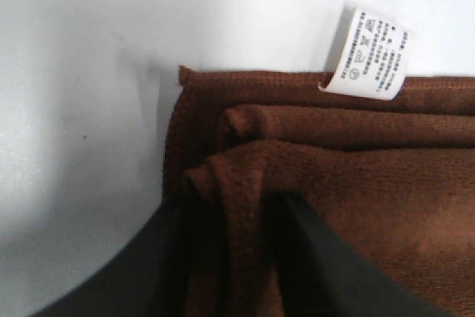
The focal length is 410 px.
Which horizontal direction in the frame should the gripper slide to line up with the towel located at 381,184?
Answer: right
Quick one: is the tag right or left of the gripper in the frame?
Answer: right
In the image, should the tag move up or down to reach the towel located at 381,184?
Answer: down
